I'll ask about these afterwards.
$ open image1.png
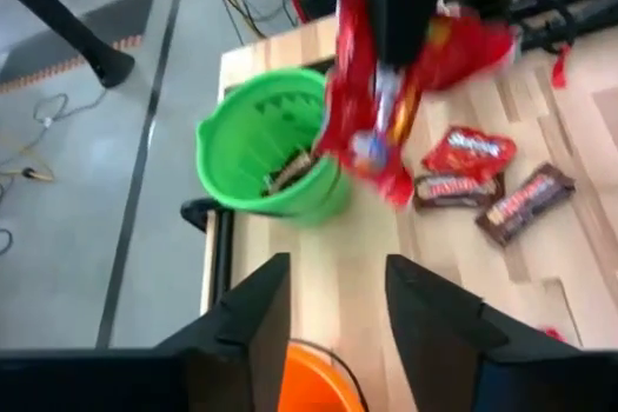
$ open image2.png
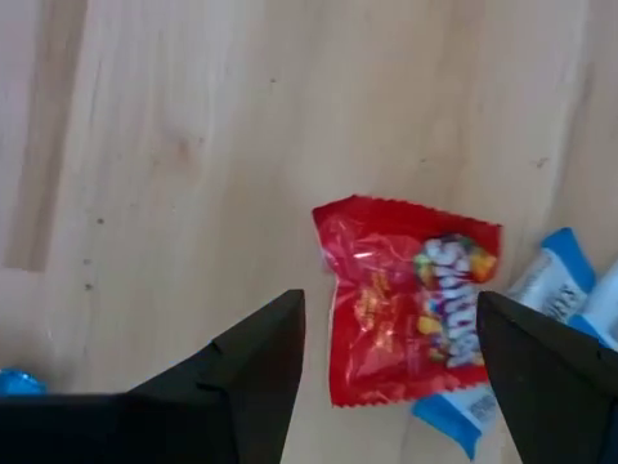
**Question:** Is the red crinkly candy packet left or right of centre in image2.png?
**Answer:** Right

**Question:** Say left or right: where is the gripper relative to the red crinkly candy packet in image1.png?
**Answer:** Left

